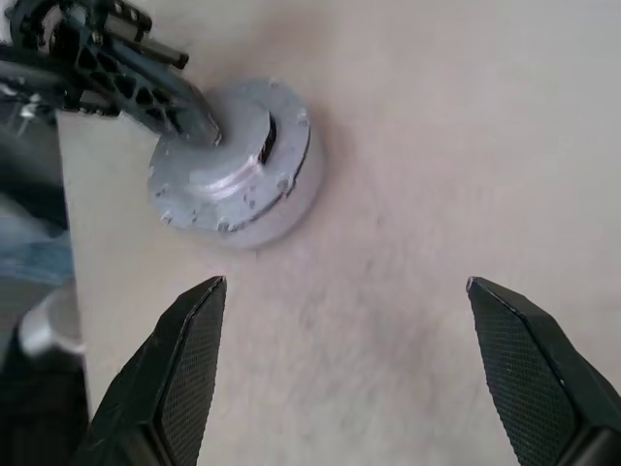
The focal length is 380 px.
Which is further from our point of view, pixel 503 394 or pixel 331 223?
pixel 331 223

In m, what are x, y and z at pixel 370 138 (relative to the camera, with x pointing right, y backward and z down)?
(0.034, -0.201, -0.050)

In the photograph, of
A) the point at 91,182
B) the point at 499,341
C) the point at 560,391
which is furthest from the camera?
the point at 91,182

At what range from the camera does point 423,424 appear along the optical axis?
0.14m

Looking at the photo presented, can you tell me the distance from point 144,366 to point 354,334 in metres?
0.11

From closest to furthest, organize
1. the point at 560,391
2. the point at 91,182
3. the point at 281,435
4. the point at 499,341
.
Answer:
the point at 560,391, the point at 499,341, the point at 281,435, the point at 91,182

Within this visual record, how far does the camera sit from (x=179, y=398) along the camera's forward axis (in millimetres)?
68

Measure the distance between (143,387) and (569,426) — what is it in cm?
7.0

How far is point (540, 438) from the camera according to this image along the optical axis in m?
0.07

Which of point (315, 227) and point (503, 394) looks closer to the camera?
point (503, 394)

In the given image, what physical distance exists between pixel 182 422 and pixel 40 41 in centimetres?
18.3

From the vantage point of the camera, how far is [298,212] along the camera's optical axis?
0.19m

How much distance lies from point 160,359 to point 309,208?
134mm

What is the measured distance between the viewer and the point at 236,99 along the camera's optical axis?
0.645 ft

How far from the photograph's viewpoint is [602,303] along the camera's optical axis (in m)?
0.14

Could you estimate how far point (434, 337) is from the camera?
0.506 feet

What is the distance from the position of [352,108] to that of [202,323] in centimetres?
16.4

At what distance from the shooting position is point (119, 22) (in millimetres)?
178

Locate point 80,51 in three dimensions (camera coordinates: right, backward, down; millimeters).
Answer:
(-101, -171, -82)

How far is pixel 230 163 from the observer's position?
17.9 cm

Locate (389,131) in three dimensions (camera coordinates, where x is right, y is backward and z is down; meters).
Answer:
(0.044, -0.199, -0.053)

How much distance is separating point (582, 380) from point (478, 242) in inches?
4.08

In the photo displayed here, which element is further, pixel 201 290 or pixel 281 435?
pixel 281 435
